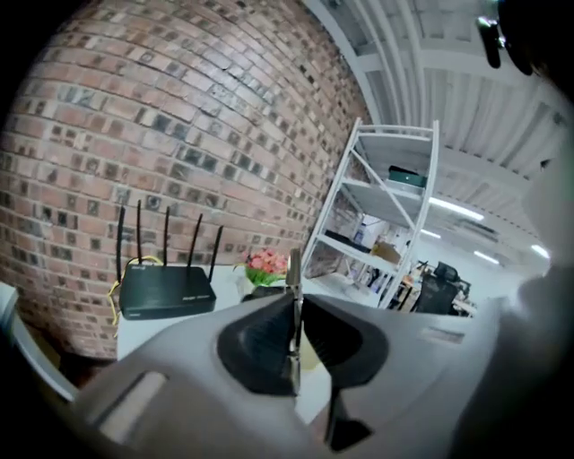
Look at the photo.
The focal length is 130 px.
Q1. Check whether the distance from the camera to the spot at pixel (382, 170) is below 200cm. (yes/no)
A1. yes

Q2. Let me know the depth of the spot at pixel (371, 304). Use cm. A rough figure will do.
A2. 98

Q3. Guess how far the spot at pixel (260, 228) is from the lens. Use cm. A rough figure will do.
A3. 64

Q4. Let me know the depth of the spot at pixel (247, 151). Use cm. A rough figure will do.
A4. 47

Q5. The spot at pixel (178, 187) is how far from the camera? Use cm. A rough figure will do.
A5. 35

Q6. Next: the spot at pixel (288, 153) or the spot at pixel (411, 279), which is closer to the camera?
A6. spot at pixel (288, 153)

